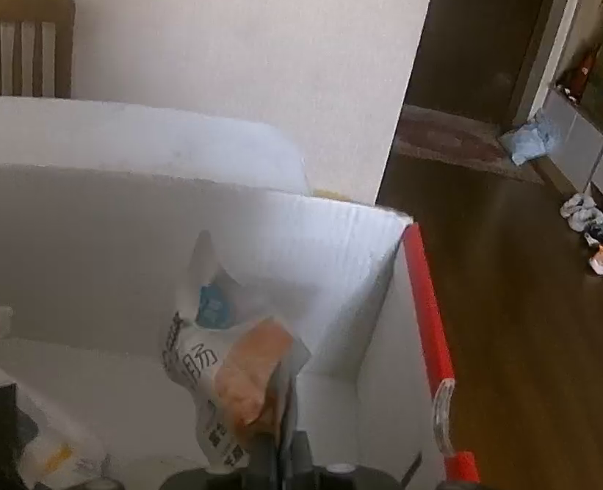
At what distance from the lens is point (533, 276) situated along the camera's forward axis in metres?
1.800

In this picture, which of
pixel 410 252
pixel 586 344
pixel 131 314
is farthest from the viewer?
pixel 586 344

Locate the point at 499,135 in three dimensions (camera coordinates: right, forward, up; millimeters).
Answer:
(1087, 2840, 623)

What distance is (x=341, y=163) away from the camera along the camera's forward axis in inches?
52.54

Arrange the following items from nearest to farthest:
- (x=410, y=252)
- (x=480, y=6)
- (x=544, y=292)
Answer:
(x=410, y=252) → (x=544, y=292) → (x=480, y=6)

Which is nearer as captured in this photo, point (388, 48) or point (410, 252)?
point (410, 252)

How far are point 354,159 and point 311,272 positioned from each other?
3.628ft

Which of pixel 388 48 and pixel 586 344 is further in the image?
pixel 586 344

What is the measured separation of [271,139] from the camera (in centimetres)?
53.0

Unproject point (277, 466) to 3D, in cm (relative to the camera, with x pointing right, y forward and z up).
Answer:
(-0.5, 11.0, -4.7)

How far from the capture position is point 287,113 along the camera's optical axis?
1.249 metres

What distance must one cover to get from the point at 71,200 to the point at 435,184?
2.114m

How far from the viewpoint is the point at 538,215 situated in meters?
2.205

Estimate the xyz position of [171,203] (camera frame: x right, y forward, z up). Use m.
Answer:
(-0.056, 0.233, 0.019)

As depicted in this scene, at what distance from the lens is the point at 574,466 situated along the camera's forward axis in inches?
44.69

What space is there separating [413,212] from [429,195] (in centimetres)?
18.2

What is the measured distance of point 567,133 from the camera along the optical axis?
7.994ft

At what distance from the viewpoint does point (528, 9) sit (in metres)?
2.539

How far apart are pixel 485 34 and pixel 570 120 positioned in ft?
2.066

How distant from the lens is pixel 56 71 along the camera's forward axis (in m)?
1.055

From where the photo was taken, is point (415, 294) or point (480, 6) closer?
point (415, 294)

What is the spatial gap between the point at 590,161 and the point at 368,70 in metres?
1.565

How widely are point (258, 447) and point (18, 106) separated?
535mm
